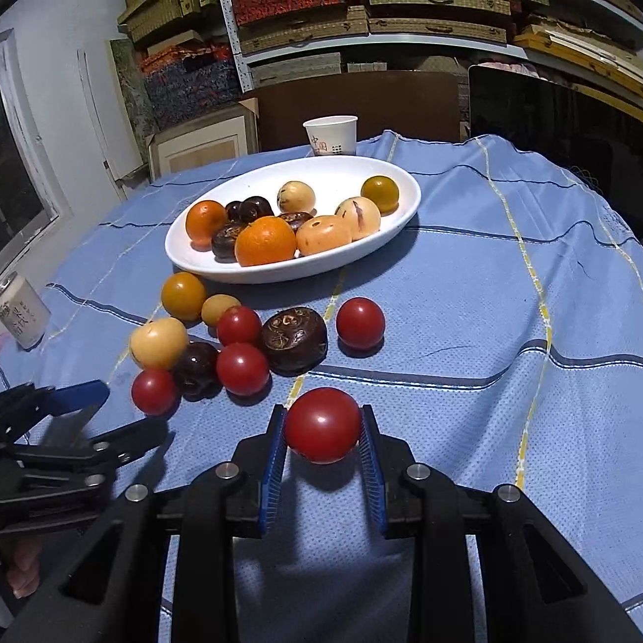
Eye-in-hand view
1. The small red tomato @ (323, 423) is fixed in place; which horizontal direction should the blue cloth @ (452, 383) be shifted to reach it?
left
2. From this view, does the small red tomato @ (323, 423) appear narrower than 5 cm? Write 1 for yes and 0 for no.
1
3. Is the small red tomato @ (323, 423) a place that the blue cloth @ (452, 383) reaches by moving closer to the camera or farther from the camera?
closer
